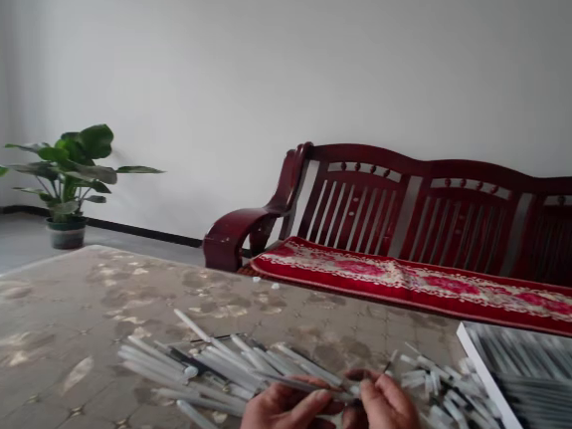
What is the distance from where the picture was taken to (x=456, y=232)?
133.7 cm

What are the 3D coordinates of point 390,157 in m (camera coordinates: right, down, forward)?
(0.508, -0.364, 1.425)

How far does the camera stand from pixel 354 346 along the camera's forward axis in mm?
529

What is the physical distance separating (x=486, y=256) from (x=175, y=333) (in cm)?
133.6

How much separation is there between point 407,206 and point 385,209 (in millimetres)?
107

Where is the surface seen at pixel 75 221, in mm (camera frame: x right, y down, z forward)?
(-1136, 47, 1957)

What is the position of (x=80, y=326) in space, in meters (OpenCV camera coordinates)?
(-0.312, 0.232, 0.556)

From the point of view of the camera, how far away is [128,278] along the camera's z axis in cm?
71.6

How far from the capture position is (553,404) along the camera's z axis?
37.8cm

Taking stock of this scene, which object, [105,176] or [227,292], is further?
[105,176]

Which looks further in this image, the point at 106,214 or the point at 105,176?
the point at 106,214

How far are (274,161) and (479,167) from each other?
3.181 ft

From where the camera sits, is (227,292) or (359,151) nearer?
(227,292)

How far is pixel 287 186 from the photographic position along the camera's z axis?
1533 mm

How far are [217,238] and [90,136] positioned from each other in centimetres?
113.5

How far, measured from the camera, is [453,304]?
2.980 feet

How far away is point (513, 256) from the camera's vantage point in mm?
1277

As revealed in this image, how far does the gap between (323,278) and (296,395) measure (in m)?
0.688

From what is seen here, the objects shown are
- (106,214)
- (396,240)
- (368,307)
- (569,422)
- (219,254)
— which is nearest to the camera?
(569,422)

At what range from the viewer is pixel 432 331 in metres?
0.586

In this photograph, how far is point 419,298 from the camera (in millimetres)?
934

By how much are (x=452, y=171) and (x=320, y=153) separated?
0.633 m

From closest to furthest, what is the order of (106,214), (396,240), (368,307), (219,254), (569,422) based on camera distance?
(569,422) < (368,307) < (219,254) < (396,240) < (106,214)
